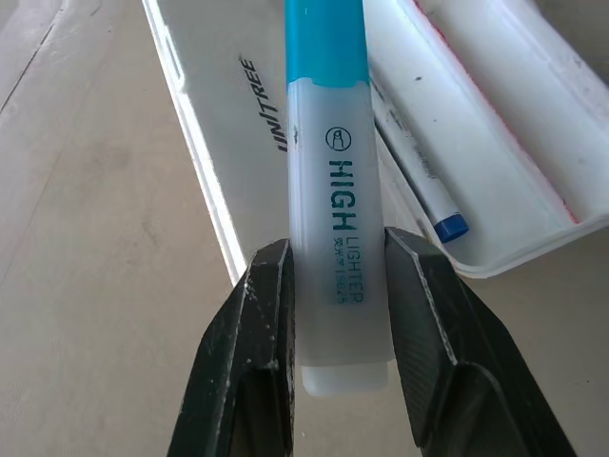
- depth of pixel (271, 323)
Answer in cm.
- about 6.5 cm
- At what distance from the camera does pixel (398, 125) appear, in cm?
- about 17.7 cm
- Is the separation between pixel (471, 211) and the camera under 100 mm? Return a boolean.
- false
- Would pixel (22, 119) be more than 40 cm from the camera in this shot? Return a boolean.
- false
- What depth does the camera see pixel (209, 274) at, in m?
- about 0.148 m
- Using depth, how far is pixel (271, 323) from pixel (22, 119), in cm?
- about 18.7 cm
